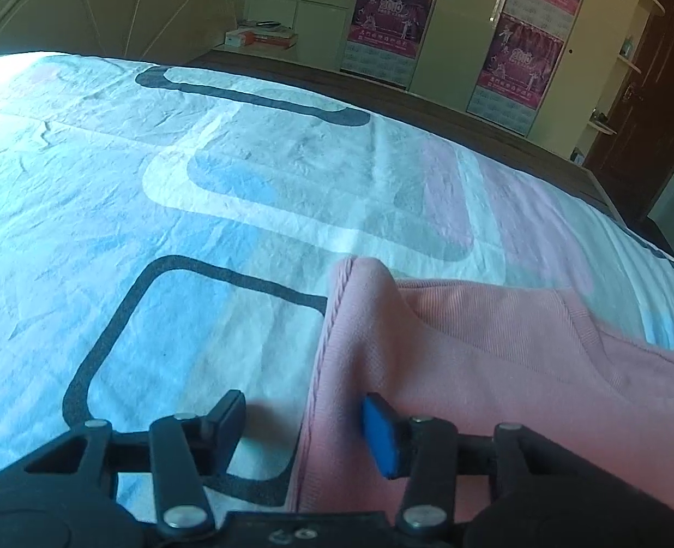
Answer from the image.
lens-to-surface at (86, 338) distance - 15.6 centimeters
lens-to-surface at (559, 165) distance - 158.5 centimeters
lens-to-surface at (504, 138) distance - 158.8 centimeters
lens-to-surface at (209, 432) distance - 10.3 centimeters
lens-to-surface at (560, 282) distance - 27.2 centimeters
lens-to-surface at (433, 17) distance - 181.5 centimeters
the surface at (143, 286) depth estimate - 18.4 centimeters
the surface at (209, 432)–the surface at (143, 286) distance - 10.8 centimeters
